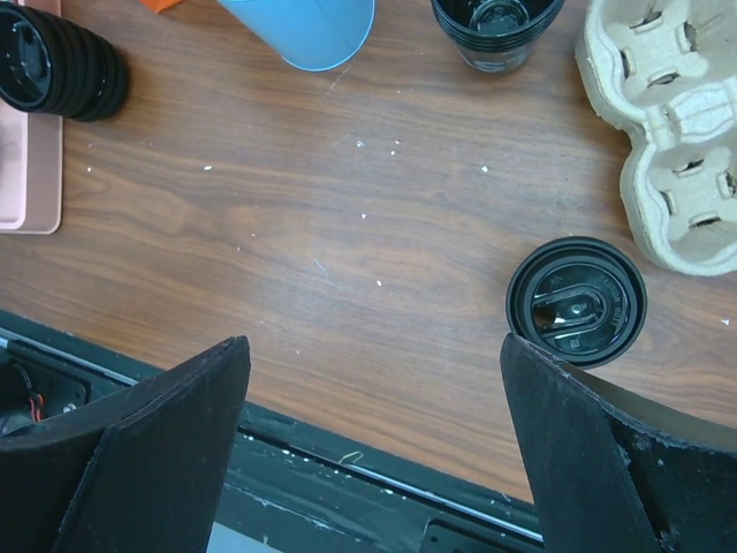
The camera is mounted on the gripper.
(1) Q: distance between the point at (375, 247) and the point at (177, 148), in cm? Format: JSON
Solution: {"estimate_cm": 23.6}
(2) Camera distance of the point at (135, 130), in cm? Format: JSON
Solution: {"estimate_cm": 48.0}
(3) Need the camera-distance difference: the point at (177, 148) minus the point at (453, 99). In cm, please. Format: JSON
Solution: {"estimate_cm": 7.1}
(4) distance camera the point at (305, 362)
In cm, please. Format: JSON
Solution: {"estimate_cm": 46.1}
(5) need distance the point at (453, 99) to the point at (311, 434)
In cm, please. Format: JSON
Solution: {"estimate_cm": 35.5}
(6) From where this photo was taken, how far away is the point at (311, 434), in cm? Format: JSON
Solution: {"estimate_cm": 47.1}
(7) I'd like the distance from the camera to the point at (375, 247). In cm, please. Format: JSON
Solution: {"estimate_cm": 43.0}
